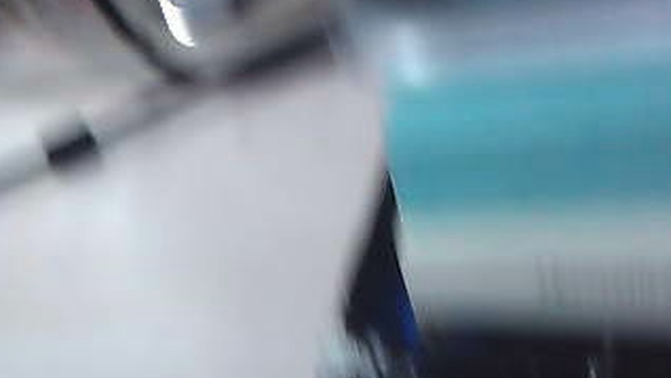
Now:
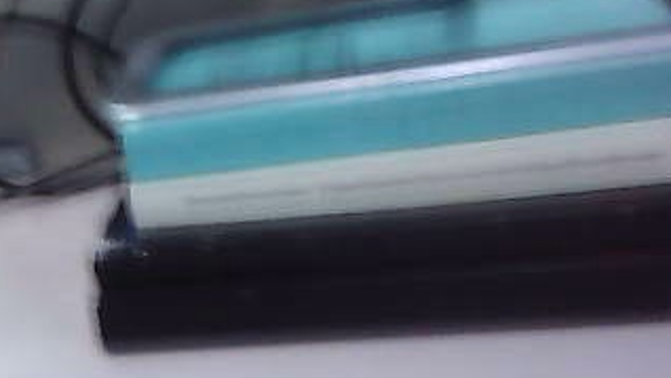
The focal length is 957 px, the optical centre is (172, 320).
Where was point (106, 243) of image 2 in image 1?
[348, 353]
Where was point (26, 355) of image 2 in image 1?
out of view
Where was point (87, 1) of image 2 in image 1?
out of view
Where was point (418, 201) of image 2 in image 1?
out of view
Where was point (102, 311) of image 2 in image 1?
out of view
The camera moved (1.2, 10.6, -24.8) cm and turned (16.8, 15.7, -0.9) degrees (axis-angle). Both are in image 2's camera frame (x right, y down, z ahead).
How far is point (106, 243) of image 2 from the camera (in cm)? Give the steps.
Match in image 1: (348, 353)
Lens distortion: small
With the camera's turn undone = (348, 353) rotated by (-16.8, -15.7, 0.9) degrees = (81, 646)
Shift in y = 646 - 243 = 403 px
Pixels from centre = 646 - 320 = 326 px
Depth = (focal length * move down - pixels from centre * move ahead) / shift = (957 * 10.6 - 326 * (-24.8)) / 403 = (10144.2 - (-8084.8)) / 403 = 18229 / 403 = 45.2 cm
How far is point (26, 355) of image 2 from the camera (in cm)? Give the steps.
Match in image 1: out of view, so can't triangulate
Estimated depth ≈ 47.2 cm
